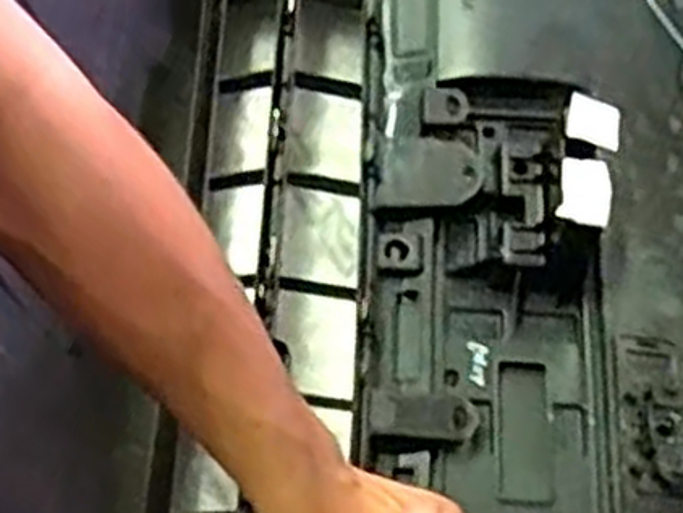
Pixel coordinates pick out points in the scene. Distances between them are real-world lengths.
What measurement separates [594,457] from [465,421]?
0.082m

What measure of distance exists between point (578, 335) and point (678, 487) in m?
0.110

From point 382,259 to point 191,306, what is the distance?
0.943 ft

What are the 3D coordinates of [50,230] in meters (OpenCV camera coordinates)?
(-0.111, -0.010, 0.428)

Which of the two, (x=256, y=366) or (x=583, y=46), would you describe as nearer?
(x=256, y=366)

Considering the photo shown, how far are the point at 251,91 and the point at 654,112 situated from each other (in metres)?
0.275

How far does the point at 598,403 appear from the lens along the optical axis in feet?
2.282

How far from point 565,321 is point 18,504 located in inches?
13.97

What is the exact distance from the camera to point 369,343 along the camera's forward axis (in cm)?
67.7

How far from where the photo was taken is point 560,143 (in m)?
0.704

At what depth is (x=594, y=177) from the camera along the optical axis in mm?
685

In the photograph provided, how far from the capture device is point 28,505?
1.929 feet

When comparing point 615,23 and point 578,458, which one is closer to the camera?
point 578,458

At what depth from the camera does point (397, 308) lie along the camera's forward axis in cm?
72.6

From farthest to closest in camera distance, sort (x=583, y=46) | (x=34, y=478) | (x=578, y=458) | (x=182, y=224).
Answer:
(x=583, y=46)
(x=578, y=458)
(x=34, y=478)
(x=182, y=224)

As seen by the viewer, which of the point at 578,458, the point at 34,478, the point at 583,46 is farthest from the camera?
the point at 583,46

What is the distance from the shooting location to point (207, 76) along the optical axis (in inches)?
29.76

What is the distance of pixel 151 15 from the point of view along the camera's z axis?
2.620ft

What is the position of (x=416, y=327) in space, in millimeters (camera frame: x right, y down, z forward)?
(47, 45, 720)

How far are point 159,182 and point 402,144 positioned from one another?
342 millimetres

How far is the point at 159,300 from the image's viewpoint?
454 millimetres

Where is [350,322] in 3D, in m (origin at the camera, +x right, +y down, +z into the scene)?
(0.005, 0.042, 0.723)
